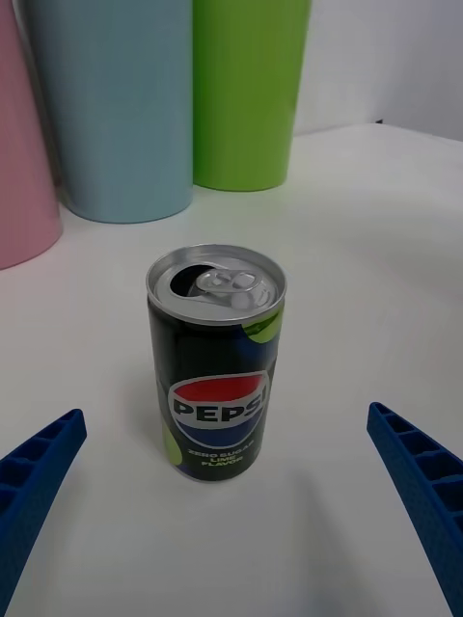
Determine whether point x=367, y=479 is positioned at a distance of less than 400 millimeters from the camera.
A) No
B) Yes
B
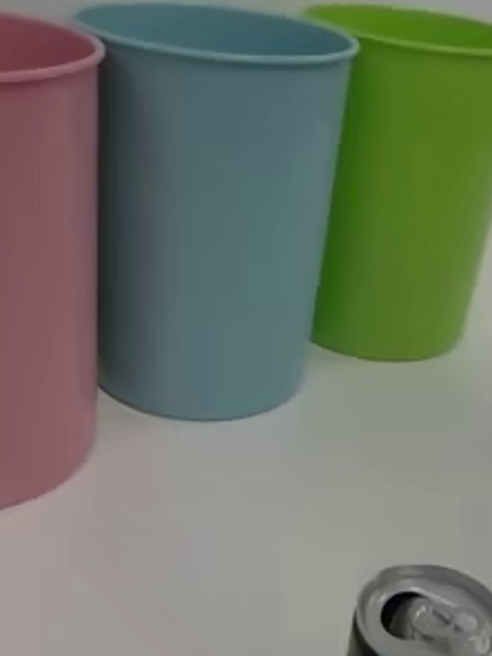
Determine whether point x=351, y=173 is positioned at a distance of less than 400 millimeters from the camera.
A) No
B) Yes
A
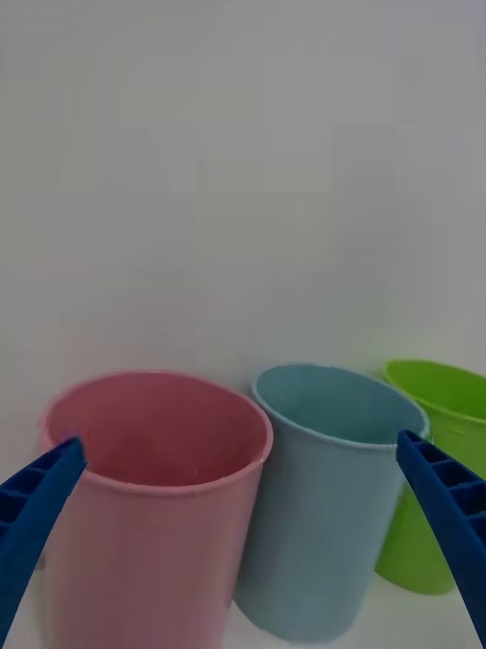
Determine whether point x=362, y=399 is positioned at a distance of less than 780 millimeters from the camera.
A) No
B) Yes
B
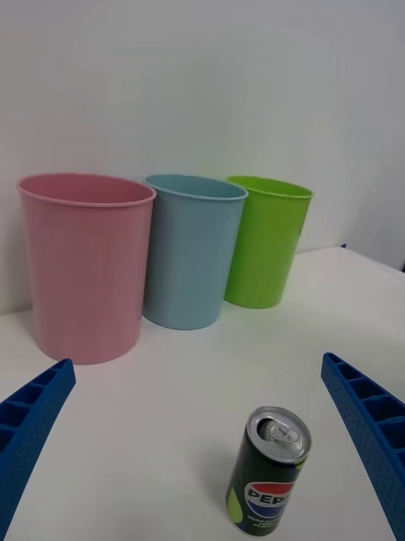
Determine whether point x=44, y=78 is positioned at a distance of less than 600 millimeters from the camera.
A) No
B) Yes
B
